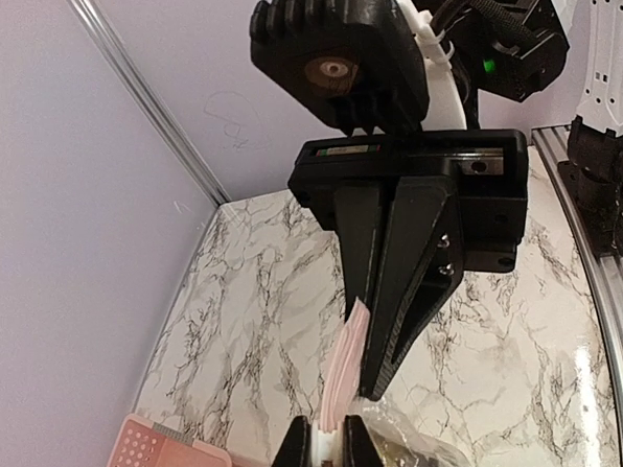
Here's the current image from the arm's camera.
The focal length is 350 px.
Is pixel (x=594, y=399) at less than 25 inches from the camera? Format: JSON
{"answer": true}
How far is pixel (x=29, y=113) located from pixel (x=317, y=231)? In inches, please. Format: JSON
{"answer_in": 22}
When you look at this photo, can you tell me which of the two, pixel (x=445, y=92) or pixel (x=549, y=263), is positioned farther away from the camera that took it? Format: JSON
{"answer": "pixel (x=549, y=263)"}
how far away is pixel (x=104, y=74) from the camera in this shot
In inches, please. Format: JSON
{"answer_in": 23}
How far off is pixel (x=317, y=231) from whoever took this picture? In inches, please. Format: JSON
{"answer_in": 25}
